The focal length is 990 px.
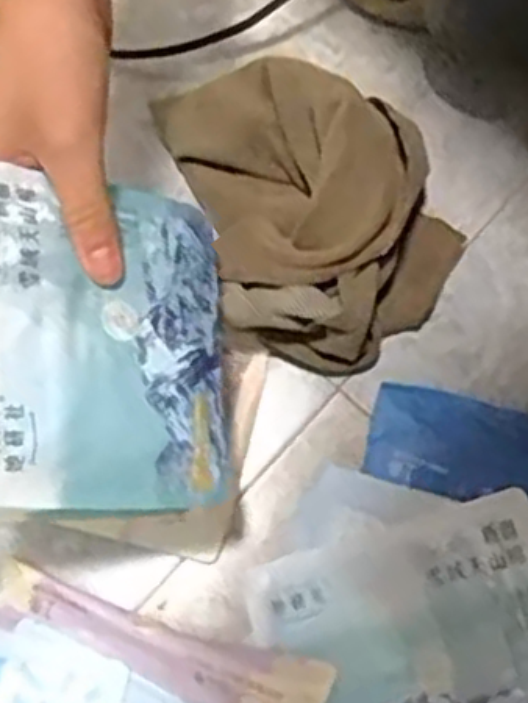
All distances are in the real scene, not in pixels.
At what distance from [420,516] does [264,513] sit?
0.082 metres

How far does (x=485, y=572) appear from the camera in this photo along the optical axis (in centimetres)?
41.5

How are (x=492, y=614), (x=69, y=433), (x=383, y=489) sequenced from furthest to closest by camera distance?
(x=383, y=489)
(x=492, y=614)
(x=69, y=433)

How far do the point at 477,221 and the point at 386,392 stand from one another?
0.104 meters

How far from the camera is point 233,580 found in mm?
468

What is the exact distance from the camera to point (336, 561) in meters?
0.437

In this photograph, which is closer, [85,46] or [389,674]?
[85,46]

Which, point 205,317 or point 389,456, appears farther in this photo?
point 389,456

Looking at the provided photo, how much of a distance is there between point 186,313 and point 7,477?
10.4 centimetres

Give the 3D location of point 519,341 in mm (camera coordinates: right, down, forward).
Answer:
(130, -5, 506)

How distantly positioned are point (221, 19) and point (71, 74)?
0.196 m

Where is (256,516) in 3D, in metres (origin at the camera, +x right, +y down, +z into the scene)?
(-0.003, 0.081, 0.479)

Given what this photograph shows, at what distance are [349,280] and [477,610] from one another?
0.158m

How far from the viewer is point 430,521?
1.416ft

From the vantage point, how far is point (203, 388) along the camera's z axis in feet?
1.331

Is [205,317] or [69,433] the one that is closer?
[69,433]

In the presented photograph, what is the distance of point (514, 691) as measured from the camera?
15.58 inches

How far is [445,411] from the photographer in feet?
1.603

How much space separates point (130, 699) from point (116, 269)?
183 mm

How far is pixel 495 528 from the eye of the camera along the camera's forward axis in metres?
0.420

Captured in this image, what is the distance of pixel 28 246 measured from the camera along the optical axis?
0.376 meters

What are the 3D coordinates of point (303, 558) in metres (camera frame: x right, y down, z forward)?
(0.018, 0.093, 0.441)

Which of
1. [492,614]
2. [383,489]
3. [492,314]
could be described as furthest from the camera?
[492,314]
